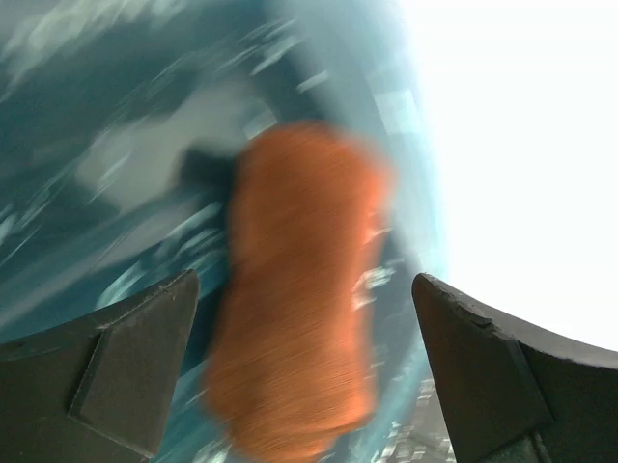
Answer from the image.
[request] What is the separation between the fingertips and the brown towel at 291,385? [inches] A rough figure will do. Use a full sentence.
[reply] The brown towel at 291,385 lies roughly 2 in from the fingertips.
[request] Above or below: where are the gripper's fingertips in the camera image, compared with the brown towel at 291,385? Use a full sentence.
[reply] The gripper's fingertips appear above the brown towel at 291,385 in the camera image.
